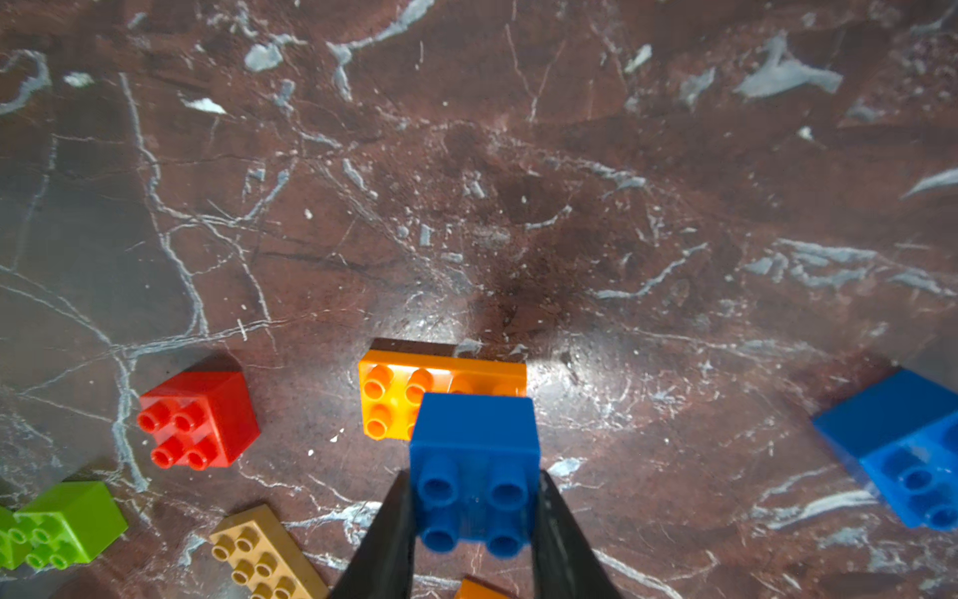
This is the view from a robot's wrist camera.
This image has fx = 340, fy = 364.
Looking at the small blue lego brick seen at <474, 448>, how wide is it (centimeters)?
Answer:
3.1 cm
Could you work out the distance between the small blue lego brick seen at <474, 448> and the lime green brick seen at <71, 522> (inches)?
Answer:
9.1 in
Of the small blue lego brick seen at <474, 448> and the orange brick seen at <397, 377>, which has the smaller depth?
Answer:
The small blue lego brick
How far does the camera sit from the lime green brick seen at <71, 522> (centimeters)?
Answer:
16.9 cm
